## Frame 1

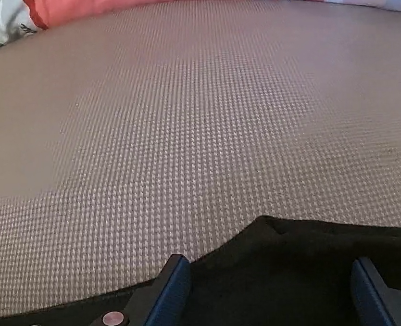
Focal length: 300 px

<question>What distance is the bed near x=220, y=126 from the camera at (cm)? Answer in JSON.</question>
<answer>{"value_cm": 17.8}</answer>
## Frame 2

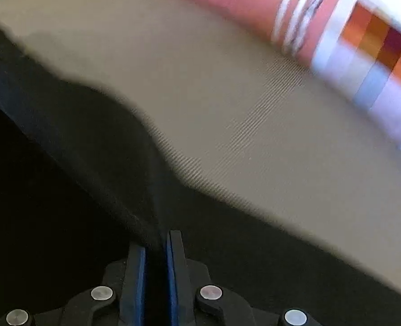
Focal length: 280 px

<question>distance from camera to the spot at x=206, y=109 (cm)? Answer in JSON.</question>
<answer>{"value_cm": 31.6}</answer>
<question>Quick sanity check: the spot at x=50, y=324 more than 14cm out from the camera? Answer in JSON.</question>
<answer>{"value": false}</answer>
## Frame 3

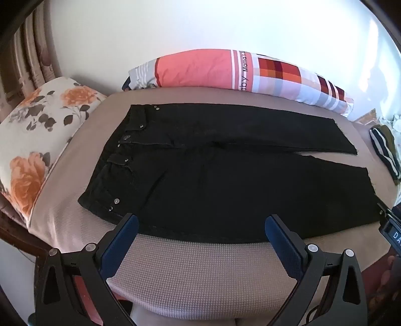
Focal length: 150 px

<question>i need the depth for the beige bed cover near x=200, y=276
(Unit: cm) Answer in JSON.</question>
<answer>{"value_cm": 18.3}</answer>
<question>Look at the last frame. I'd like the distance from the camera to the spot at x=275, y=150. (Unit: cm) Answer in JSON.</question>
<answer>{"value_cm": 32.2}</answer>
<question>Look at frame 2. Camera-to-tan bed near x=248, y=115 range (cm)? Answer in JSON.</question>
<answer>{"value_cm": 32.5}</answer>
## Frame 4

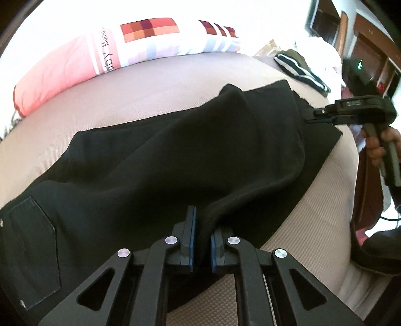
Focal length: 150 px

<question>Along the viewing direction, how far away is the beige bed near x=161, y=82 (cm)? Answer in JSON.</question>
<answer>{"value_cm": 28.6}</answer>
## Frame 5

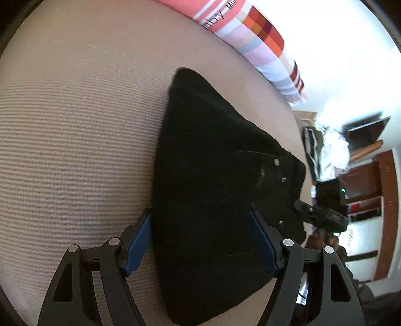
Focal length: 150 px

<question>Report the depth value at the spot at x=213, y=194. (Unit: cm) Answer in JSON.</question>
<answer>{"value_cm": 13.3}</answer>
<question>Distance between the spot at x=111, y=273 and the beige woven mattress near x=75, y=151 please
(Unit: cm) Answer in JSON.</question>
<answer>{"value_cm": 9.1}</answer>
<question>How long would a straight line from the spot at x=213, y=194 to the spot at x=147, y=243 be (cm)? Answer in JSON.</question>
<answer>{"value_cm": 6.8}</answer>
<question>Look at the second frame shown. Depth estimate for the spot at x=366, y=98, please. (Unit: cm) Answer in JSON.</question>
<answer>{"value_cm": 36.2}</answer>
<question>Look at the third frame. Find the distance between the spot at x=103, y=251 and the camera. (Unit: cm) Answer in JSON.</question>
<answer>{"value_cm": 6.1}</answer>
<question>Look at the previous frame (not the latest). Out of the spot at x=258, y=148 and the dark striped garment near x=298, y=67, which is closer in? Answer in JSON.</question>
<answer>{"value": "spot at x=258, y=148"}</answer>
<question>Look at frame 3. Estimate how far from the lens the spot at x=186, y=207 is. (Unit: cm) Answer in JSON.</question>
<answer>{"value_cm": 24.7}</answer>
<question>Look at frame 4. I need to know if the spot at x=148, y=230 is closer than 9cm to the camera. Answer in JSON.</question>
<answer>{"value": false}</answer>
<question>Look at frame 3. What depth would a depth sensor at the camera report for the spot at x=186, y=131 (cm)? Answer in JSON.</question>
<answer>{"value_cm": 33.7}</answer>
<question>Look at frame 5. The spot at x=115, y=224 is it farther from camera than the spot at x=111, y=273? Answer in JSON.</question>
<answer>{"value": true}</answer>
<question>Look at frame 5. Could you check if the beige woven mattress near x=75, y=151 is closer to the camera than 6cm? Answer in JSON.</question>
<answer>{"value": false}</answer>
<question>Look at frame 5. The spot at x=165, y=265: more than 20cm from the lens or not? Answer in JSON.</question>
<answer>{"value": false}</answer>
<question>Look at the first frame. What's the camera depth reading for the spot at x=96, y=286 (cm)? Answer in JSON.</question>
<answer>{"value_cm": 12.5}</answer>
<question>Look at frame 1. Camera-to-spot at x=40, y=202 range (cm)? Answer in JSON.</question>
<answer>{"value_cm": 15.9}</answer>
